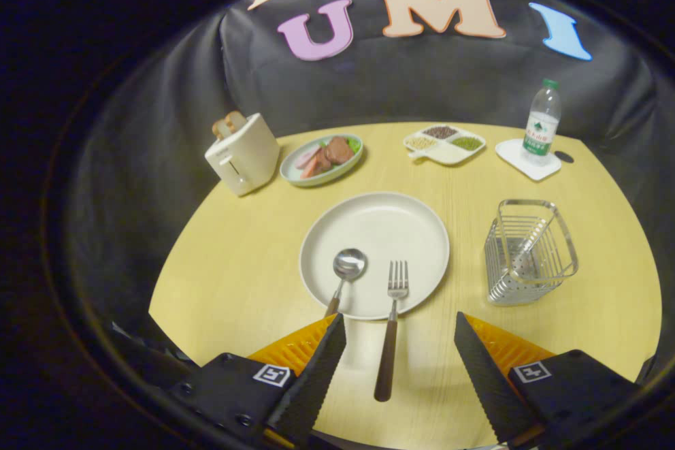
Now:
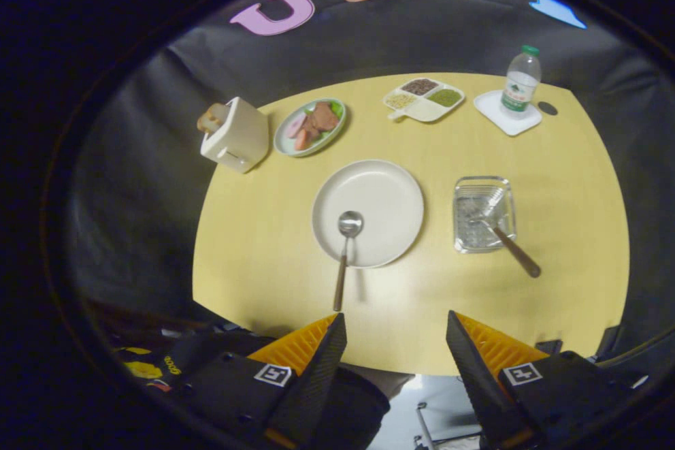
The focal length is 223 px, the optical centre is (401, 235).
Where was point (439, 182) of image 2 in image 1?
[463, 226]
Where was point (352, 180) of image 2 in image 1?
[361, 214]
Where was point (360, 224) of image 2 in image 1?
[362, 265]
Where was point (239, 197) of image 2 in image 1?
[229, 218]
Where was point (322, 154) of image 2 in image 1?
[329, 187]
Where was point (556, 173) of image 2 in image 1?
[582, 217]
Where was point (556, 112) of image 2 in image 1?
[572, 160]
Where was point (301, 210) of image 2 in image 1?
[292, 241]
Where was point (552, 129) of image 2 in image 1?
[572, 175]
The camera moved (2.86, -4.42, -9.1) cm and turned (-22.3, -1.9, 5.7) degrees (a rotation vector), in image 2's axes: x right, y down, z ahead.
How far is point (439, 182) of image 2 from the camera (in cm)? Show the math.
Match in image 1: (463, 226)
Lens distortion: too large to triangulate
Depth by eye ≈ 38.5 cm
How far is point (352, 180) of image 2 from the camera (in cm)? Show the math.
Match in image 1: (361, 214)
Lens distortion: too large to triangulate
Depth by eye ≈ 40.6 cm
